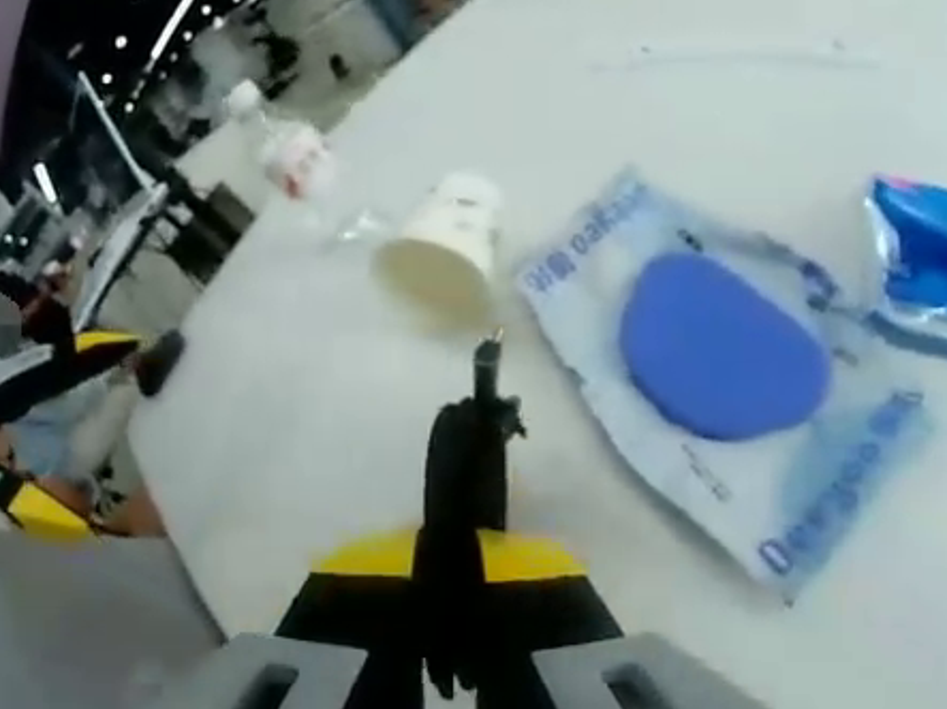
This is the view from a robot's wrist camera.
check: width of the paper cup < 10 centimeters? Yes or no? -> yes
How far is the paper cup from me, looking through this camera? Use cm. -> 23.9 centimeters
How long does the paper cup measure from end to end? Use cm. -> 8.0 centimeters
